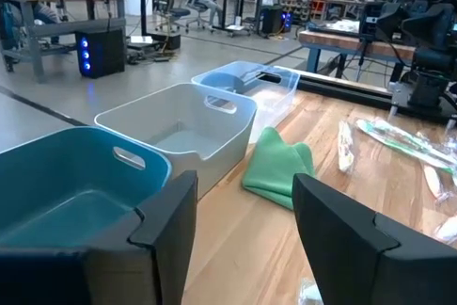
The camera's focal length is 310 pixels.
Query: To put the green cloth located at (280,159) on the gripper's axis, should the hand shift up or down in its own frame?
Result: down
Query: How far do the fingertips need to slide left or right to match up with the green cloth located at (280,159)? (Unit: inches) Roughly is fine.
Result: 3 to the right
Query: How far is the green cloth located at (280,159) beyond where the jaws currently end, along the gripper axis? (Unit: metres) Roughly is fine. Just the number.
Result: 0.29
